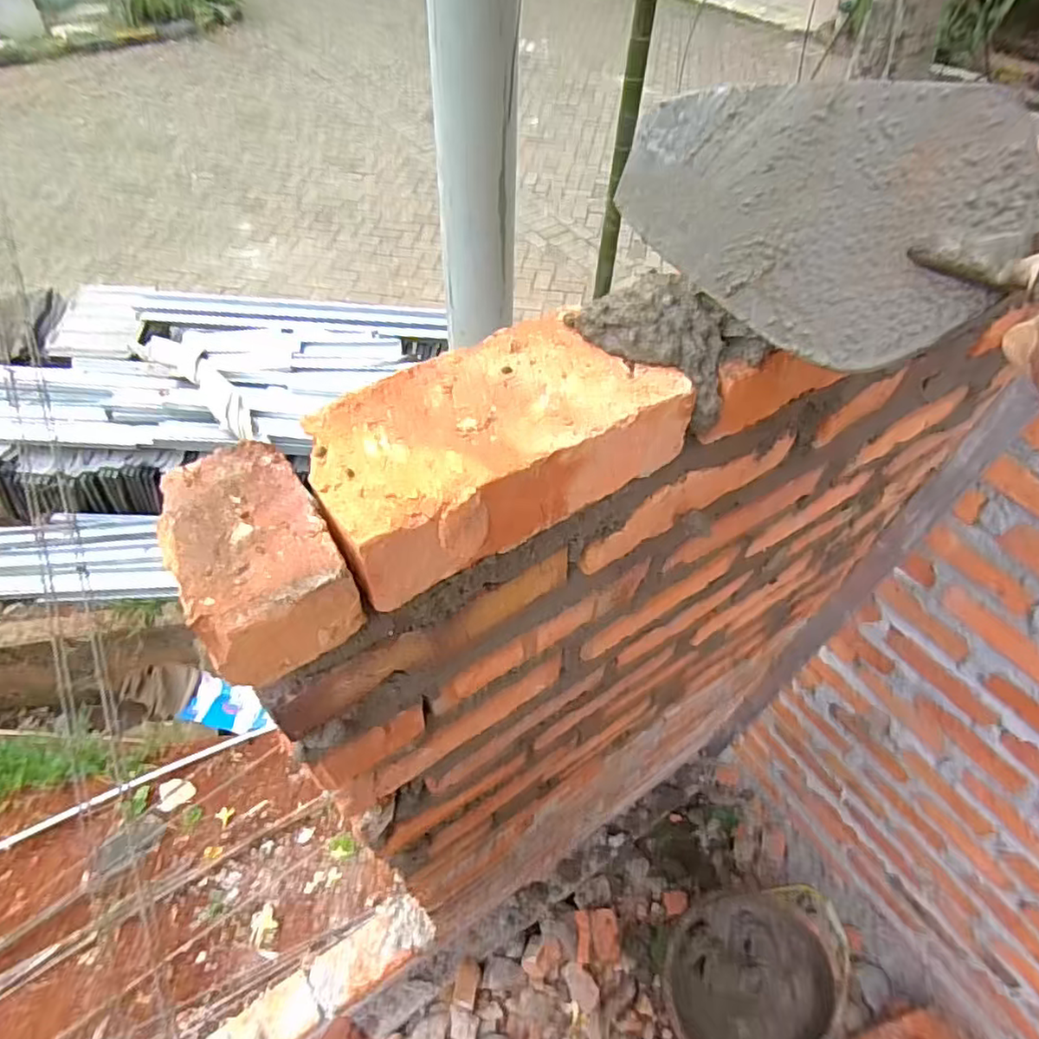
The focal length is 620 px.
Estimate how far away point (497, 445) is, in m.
0.247
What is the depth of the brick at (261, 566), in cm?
22.8
